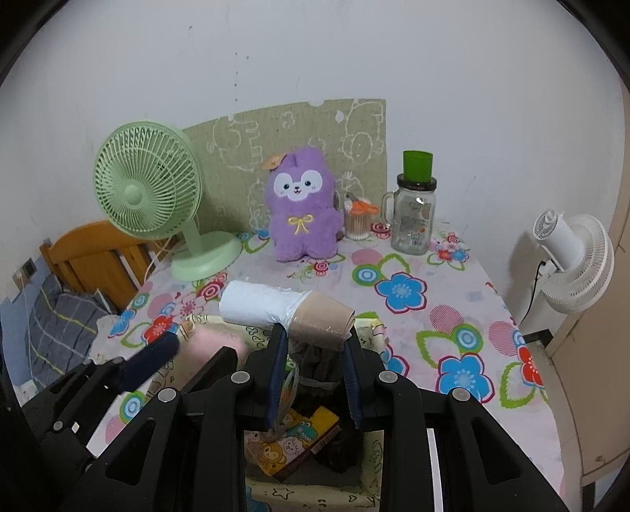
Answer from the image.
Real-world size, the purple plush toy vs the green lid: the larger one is the purple plush toy.
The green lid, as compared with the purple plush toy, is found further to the right in the image.
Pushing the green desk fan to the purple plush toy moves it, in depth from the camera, farther
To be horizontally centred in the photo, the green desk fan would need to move right.
